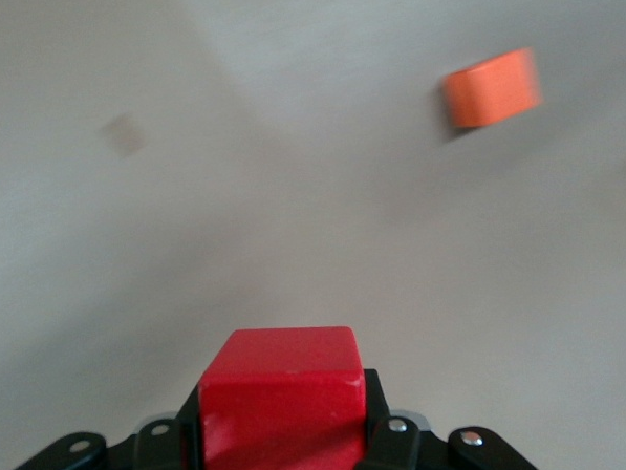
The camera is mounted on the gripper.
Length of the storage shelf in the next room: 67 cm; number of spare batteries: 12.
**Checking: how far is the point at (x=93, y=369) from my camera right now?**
Around 37.6 cm.

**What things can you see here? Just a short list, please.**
Red block, orange block, black gripper, grey surface

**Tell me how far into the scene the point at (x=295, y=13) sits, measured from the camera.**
The depth is 33.7 cm.

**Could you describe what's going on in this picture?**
A black gripper at the bottom edge is holding a shiny red block above a smooth grey surface. An orange block, a little blurred, sits on the surface toward the upper right. There is also a faint brownish patch on the left.

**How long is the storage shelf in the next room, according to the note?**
67 cm

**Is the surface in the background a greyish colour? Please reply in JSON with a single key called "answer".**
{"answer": "yes"}

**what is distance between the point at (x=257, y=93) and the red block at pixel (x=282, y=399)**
Roughly 28.7 cm.

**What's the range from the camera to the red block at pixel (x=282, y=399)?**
About 11.7 cm from the camera.

